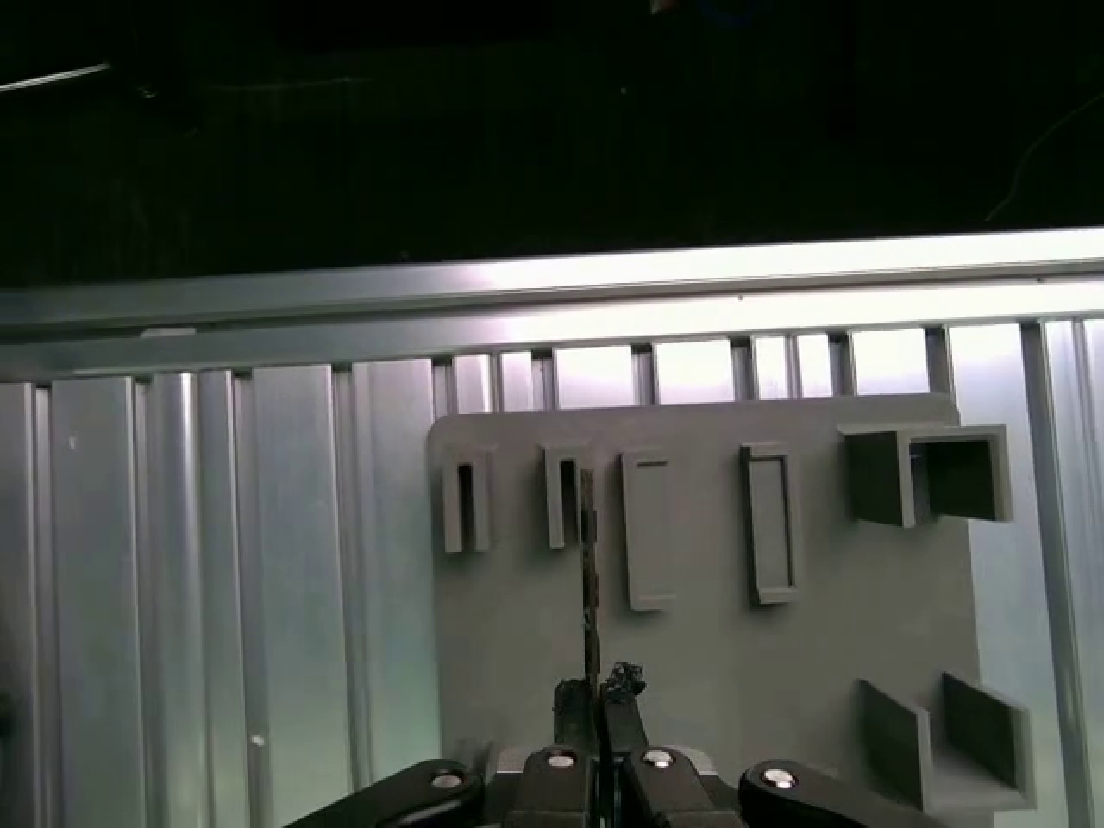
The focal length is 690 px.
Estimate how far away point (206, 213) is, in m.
1.06
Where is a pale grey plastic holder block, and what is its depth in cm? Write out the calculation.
Pixel: (761, 602)
Opposite edges: (437, 628), (973, 610)
Apparent size = √((973 − 437)² + (628 − 610)²) = 536 px
True size ≈ 20.7 cm
Depth = focal length × true size / apparent size = 690 × 20.7 / 536 = 26.6 cm
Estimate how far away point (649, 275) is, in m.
0.27
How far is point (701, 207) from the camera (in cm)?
108.4
